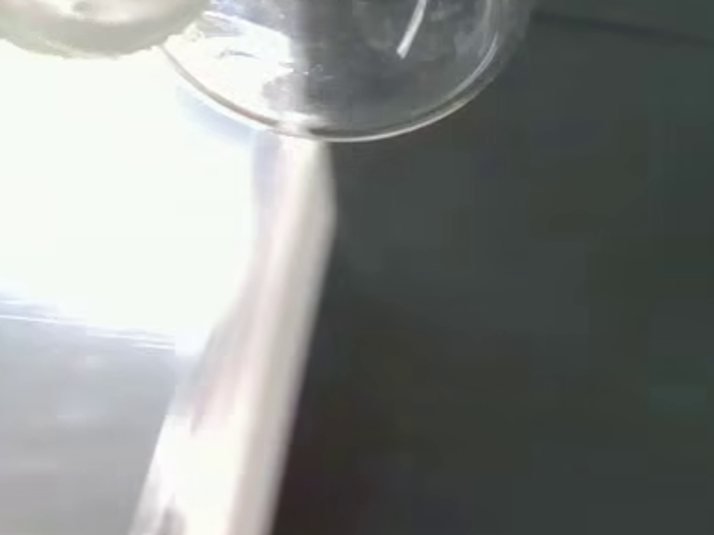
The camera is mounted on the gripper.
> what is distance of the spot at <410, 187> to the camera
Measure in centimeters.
around 36.8cm
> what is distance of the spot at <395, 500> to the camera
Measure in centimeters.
around 30.3cm
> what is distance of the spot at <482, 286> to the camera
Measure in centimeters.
around 34.5cm
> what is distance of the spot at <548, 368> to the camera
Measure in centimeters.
around 32.8cm
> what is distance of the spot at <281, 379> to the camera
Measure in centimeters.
around 30.0cm
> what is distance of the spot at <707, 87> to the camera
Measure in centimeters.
around 40.0cm
